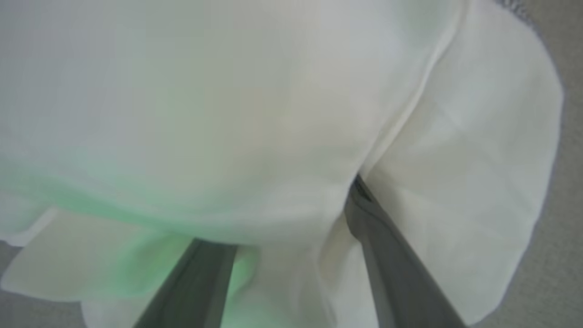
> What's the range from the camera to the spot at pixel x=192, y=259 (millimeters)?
Close to 64 millimeters.
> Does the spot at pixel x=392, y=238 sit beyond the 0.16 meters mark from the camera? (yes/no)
no
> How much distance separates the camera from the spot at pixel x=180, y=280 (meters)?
Around 0.058 meters.
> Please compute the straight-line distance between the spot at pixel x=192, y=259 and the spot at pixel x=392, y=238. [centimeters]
6.0 centimeters
